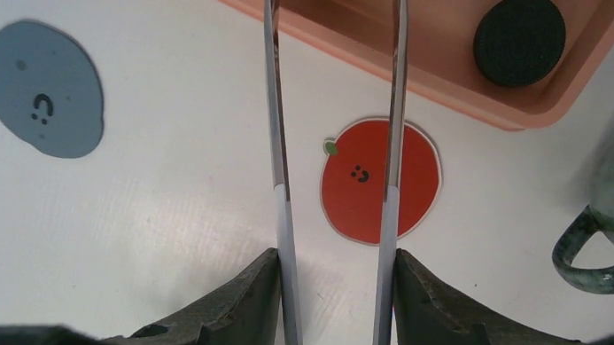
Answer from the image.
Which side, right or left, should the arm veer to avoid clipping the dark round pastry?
Left.

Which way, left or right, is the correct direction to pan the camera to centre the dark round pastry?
Right.

